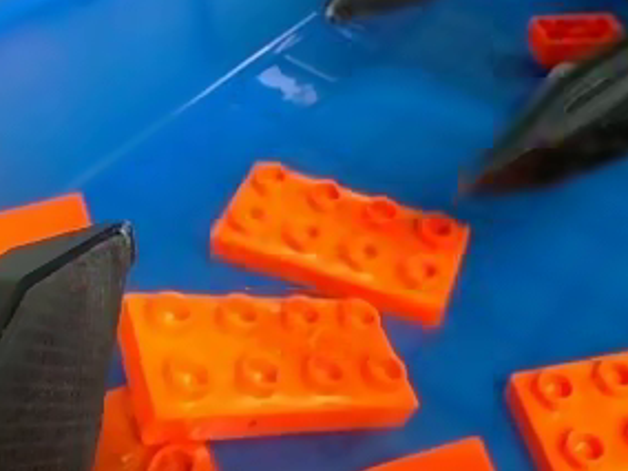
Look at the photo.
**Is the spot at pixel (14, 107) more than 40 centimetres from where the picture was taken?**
nope

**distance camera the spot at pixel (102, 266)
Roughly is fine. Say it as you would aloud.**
nine centimetres

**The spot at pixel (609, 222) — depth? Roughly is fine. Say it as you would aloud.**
twenty-four centimetres

